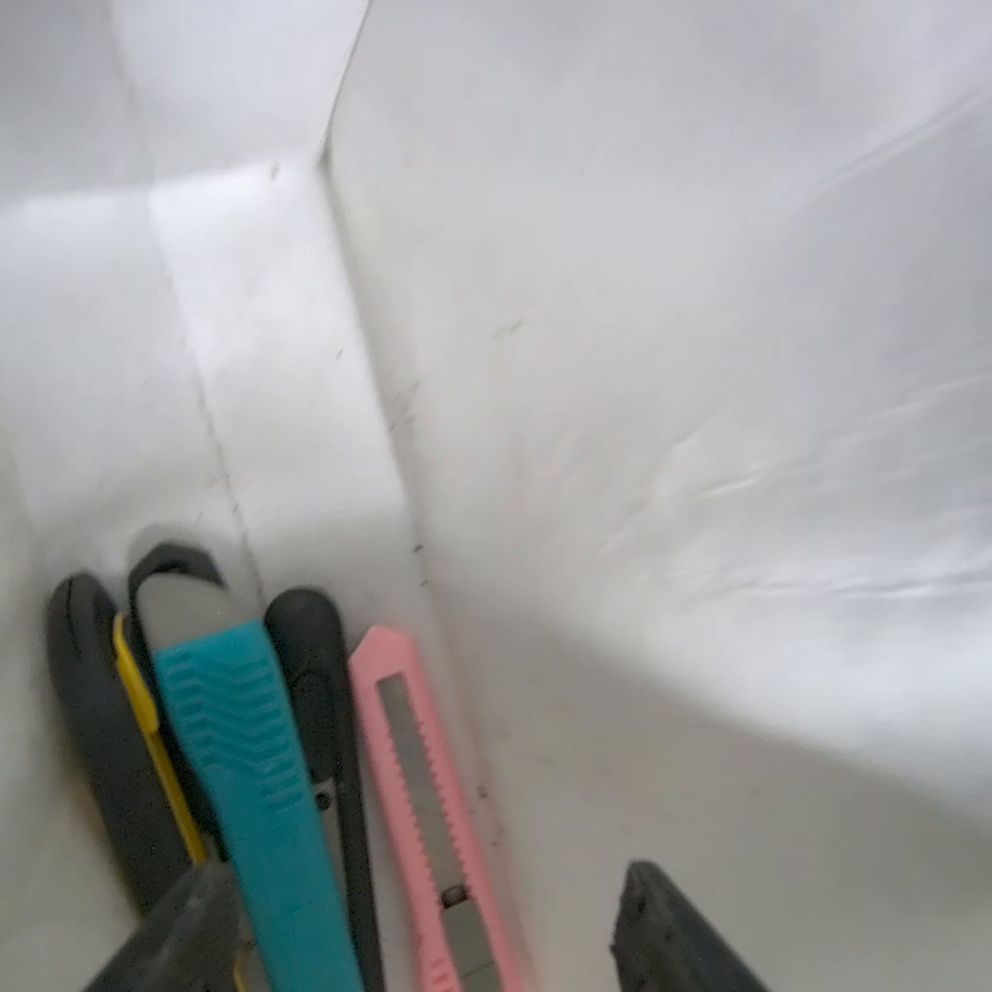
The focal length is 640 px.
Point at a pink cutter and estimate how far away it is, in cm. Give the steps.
Position in the image: (465, 955)
Endpoints: (396, 852), (474, 834)
Size in pixels = sqrt((474 - 396)^2 + (852 - 834)^2) = 80 px
Actual size: about 2.8 cm
Distance from the camera = focal length * actual size / size in pixels = 640 * 2.8 / 80 = 22.4 cm
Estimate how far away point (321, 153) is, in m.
0.237
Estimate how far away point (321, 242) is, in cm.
23.8
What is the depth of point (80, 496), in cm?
20.8
